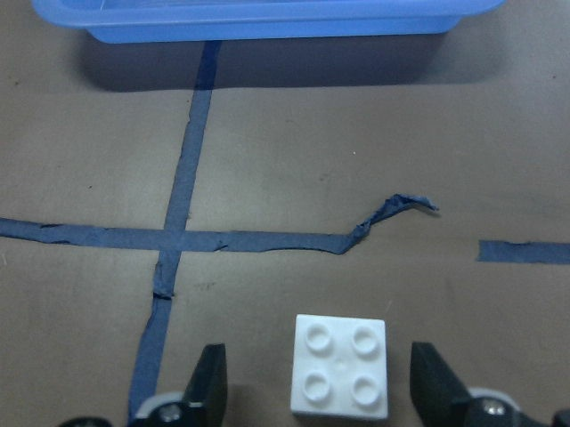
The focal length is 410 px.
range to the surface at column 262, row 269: 17.8 centimetres.
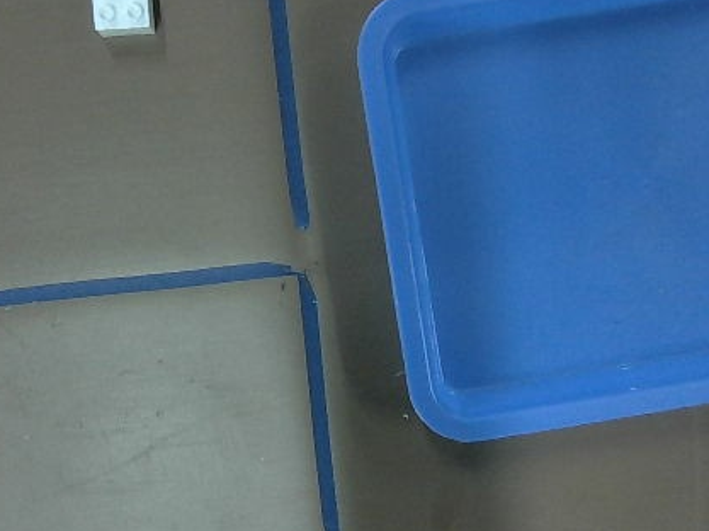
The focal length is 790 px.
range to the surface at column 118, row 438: 49.3 centimetres.
